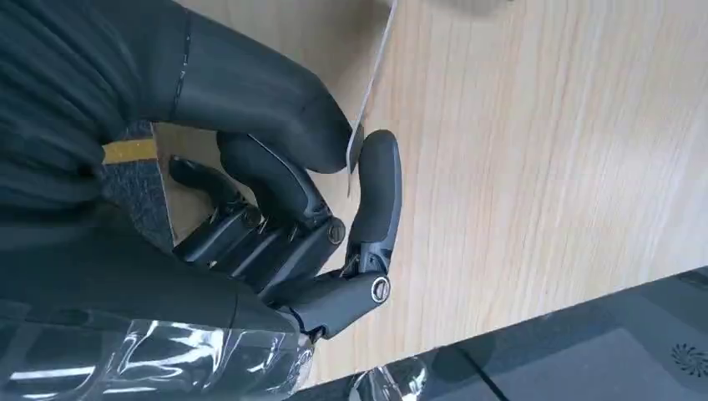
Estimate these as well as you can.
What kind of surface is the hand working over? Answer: It is over a light surface with a wood-grain pattern.
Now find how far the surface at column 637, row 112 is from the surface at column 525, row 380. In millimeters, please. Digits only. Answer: 1802
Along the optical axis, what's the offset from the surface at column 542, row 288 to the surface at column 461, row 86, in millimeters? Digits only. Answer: -72
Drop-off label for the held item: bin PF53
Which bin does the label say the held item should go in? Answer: The label says it should go in bin PF53.
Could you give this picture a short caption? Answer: A black robotic hand pinches a thin, pale item above a wood-grain tabletop.
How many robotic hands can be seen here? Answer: One hand
